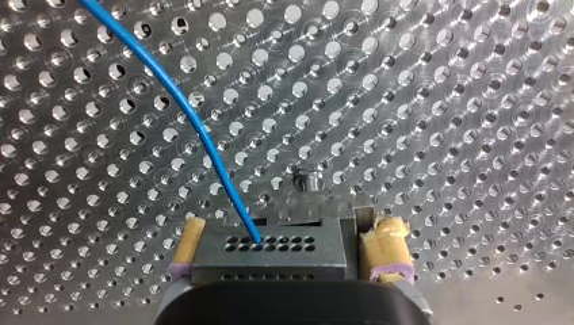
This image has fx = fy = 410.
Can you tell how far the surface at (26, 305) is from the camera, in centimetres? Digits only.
30.9
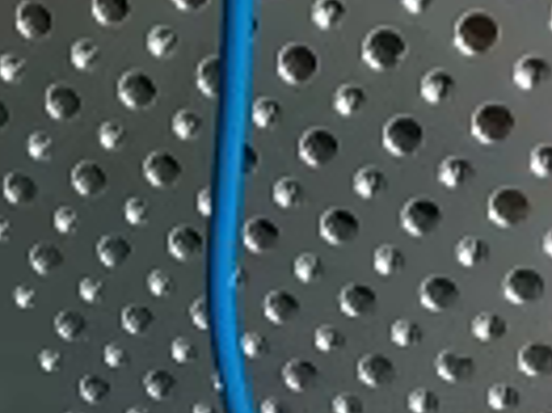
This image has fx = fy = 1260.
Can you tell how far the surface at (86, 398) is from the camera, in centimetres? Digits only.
34.4
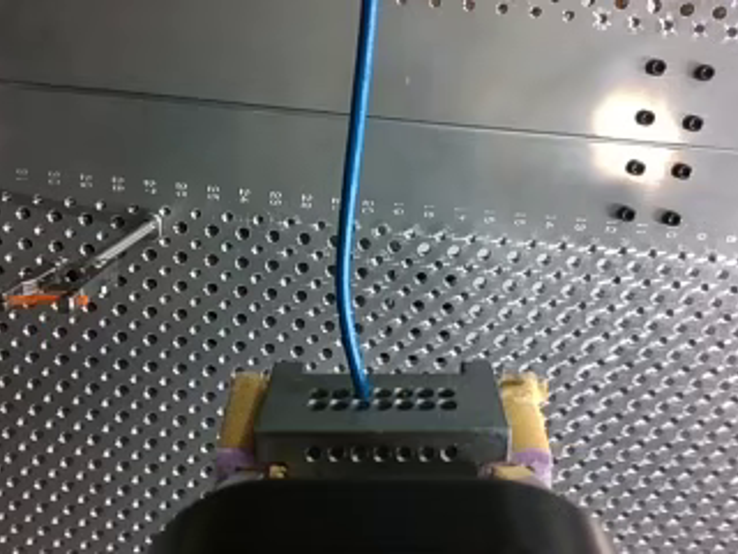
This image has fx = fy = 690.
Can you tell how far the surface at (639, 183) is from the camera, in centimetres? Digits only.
44.7
